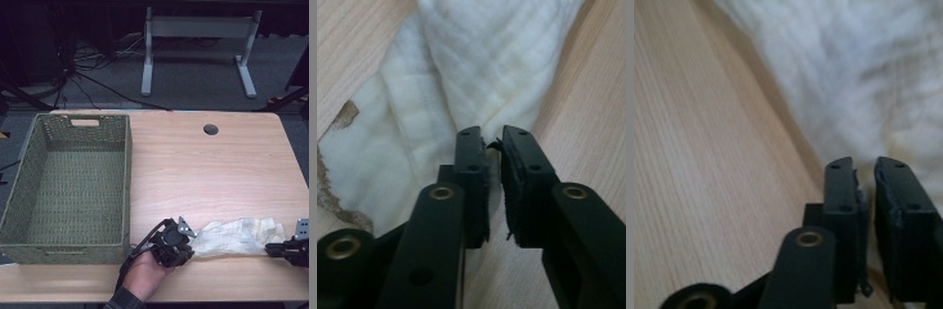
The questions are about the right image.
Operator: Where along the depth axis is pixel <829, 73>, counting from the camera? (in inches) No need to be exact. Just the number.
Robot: 6
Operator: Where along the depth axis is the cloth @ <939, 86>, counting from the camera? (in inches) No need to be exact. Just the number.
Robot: 5
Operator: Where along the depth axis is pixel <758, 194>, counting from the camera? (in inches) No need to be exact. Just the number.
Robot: 5
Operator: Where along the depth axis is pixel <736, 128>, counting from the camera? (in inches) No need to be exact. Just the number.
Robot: 6
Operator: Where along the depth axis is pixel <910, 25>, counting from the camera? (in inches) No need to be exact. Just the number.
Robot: 6
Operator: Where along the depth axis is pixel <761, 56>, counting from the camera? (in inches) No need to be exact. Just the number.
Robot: 6
